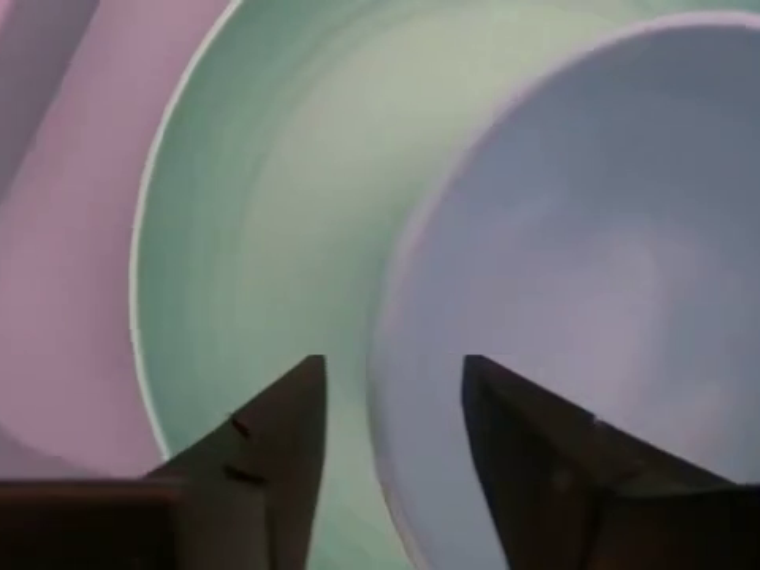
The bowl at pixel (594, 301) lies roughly 0.075 meters from the fingertips.
